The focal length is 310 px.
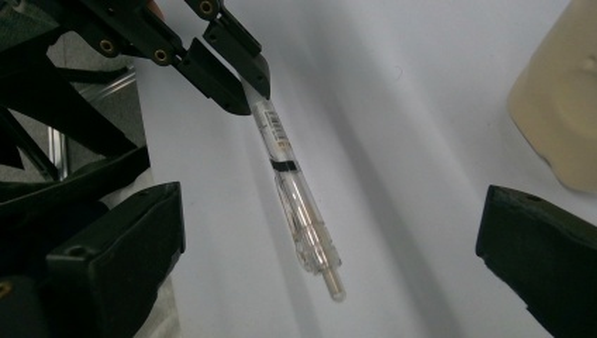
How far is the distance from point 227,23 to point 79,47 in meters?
1.57

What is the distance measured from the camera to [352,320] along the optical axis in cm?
19.2

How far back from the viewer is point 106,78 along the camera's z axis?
4.016 feet

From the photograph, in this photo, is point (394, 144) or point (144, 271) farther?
point (394, 144)

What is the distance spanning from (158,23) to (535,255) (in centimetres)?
16.6

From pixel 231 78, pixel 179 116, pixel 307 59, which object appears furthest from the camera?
pixel 179 116

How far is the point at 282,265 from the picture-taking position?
0.705 feet

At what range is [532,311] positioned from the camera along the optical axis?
7.4 cm

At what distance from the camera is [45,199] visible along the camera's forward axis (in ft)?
1.18

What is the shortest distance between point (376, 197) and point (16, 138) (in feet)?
4.51

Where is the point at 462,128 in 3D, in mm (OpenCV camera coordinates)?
(113, -27, 209)

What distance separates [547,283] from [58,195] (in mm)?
464

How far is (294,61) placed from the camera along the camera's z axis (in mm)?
266

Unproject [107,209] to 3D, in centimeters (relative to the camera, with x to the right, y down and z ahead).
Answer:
(-26.1, 5.5, 41.7)

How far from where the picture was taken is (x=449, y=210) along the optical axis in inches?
7.68

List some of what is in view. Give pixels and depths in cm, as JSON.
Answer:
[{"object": "pen", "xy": [299, 204], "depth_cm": 12.3}]

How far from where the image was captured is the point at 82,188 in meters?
0.40
